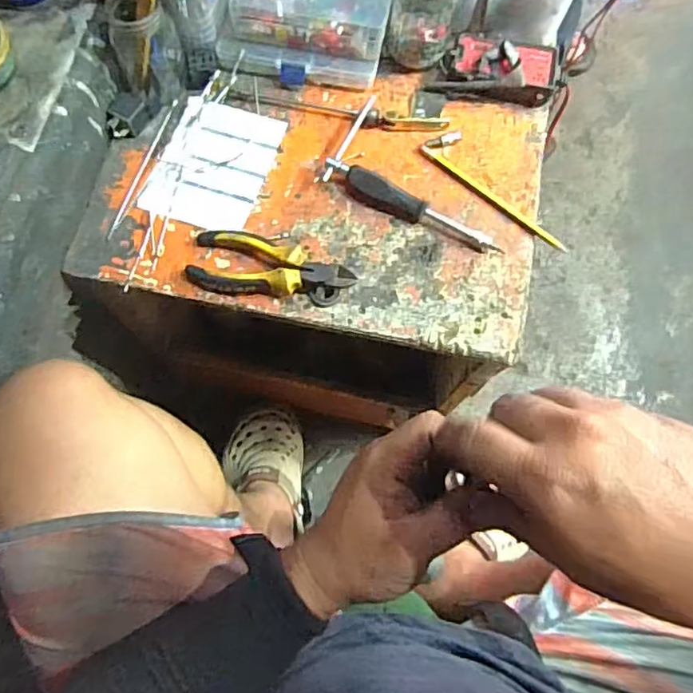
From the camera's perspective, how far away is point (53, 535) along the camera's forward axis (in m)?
0.45

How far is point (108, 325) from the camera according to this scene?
75.4 centimetres

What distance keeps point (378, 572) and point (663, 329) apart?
918mm

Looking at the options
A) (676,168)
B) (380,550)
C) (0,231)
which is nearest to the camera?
(380,550)

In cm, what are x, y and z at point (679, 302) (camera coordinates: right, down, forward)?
(59.6, -8.2, 111.7)

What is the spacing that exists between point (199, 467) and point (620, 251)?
2.901 feet

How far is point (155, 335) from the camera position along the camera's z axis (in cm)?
82.2

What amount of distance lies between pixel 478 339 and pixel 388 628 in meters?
0.26

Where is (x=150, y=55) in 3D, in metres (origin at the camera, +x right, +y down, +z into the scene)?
(-0.195, -0.289, 0.576)

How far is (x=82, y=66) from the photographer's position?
21.85 inches

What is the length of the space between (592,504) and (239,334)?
721mm

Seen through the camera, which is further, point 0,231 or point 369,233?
point 369,233

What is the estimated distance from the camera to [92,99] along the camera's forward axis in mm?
571

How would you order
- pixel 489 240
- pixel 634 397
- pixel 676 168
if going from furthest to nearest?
pixel 676 168 → pixel 634 397 → pixel 489 240

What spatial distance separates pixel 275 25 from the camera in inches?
23.82

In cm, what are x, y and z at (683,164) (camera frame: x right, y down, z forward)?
(65.5, -35.8, 119.5)

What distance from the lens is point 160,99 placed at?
612 millimetres

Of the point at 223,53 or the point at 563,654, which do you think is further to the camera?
the point at 223,53

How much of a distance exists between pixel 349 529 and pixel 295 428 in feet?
1.97

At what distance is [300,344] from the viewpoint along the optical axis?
1012mm

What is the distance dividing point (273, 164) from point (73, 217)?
0.20m

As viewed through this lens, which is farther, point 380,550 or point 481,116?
point 481,116

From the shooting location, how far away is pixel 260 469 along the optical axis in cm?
88.9
